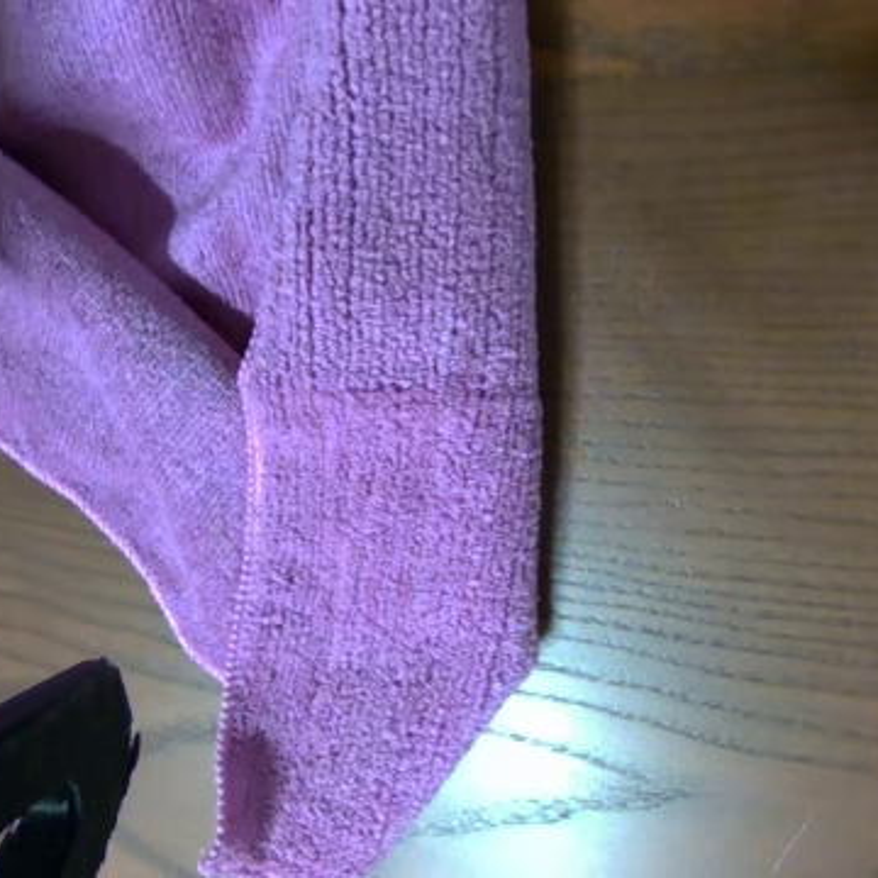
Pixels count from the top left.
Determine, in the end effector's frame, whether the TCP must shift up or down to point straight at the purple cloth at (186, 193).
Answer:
Up.
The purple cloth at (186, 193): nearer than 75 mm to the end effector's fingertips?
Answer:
Nope.
